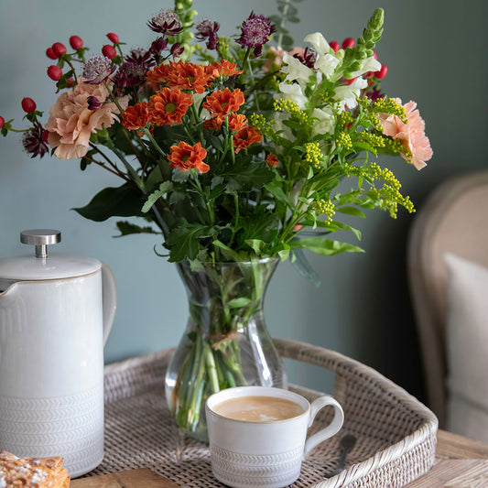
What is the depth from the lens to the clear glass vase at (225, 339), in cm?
81.6
